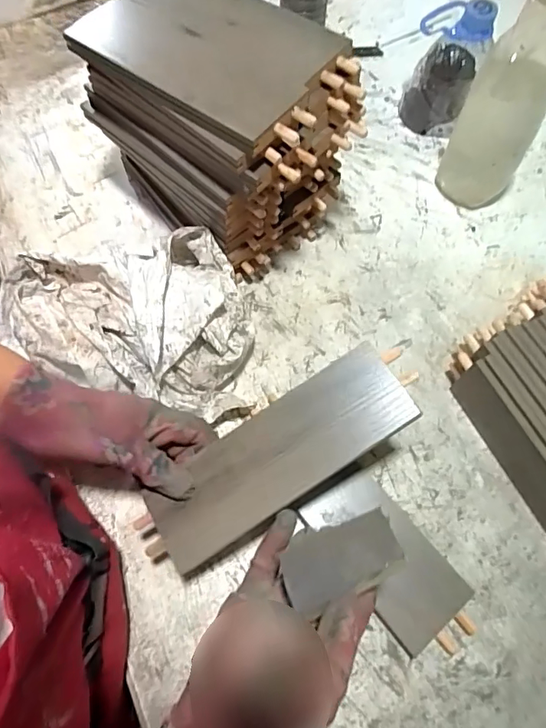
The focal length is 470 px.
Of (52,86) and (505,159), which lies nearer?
(505,159)

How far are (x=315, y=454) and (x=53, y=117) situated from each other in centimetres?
56.9

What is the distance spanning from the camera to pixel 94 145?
0.57 metres

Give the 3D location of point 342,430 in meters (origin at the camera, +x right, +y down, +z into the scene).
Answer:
(0.049, 0.046, 0.333)

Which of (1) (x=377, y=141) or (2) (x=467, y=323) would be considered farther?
(1) (x=377, y=141)

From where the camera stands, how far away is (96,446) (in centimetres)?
31.3

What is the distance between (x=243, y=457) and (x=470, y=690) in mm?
236

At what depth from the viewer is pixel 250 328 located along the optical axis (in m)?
0.43

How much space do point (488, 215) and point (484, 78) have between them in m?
0.15

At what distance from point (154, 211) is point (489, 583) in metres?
0.49

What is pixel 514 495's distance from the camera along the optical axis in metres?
0.40

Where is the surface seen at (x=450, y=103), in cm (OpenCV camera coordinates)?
(20.8, -30.5, 53.9)

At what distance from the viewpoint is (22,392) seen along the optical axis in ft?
1.00

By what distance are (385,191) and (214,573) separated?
0.43m

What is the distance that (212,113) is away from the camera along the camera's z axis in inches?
12.86

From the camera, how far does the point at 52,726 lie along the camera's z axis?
0.22 m

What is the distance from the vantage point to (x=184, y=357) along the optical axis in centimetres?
41.4

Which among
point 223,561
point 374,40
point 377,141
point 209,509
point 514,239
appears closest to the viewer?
point 209,509

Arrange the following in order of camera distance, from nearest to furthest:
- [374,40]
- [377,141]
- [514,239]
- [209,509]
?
[209,509], [514,239], [377,141], [374,40]

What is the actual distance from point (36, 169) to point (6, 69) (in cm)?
22.1

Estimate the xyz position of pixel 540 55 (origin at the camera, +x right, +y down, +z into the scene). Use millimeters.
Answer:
(235, -272, 404)

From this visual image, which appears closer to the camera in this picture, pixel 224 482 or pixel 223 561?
pixel 224 482

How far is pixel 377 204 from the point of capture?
520 mm
